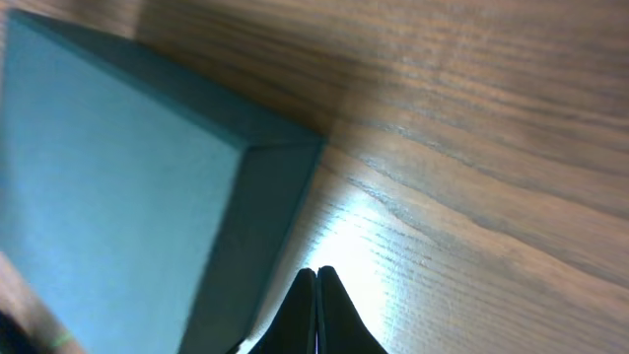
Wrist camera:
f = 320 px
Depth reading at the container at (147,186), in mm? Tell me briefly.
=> 160 mm, roughly.
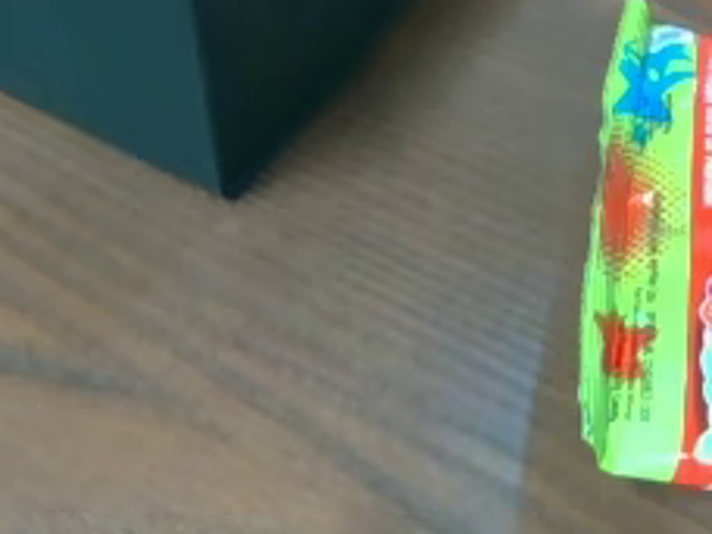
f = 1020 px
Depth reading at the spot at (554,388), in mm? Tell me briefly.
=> 230 mm, roughly.
